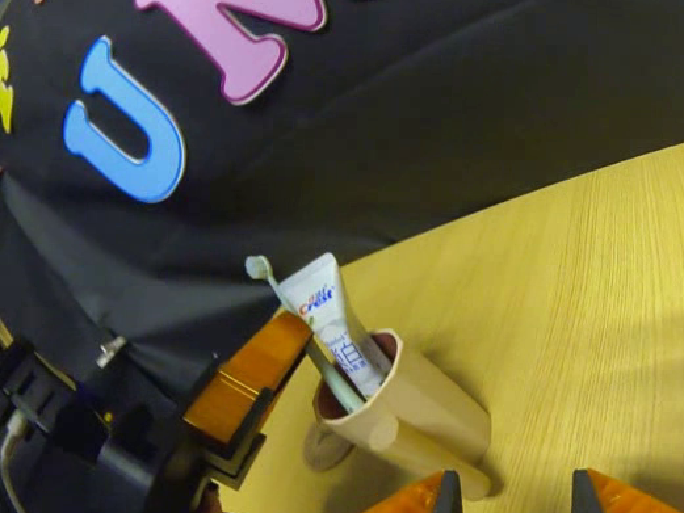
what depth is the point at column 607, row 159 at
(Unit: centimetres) around 39.1 cm
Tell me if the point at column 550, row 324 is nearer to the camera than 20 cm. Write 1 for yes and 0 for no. 0
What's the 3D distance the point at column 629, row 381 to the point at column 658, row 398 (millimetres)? around 24 mm
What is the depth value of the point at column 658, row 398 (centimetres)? around 16.0 cm
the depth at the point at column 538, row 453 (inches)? around 7.6 in
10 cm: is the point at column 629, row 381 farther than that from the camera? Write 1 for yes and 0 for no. 1
